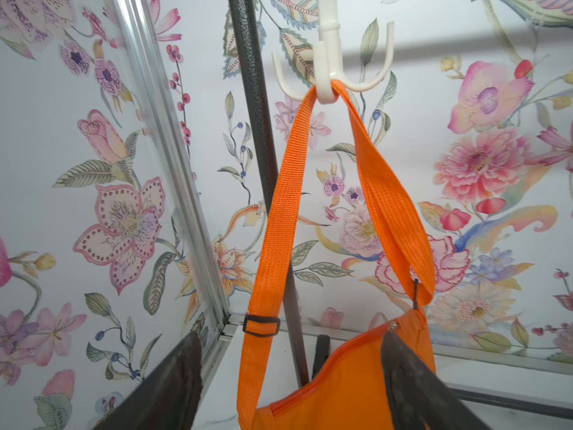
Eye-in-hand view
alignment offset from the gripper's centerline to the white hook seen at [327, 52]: right by 22 mm, up by 101 mm
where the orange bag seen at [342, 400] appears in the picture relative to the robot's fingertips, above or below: below
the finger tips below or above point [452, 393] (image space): above
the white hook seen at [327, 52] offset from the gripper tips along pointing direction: 107 mm
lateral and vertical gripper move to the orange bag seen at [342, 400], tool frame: right by 66 mm, down by 268 mm
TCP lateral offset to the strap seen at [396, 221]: right by 86 mm
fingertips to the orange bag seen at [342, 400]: 299 mm
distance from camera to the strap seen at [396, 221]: 198 mm
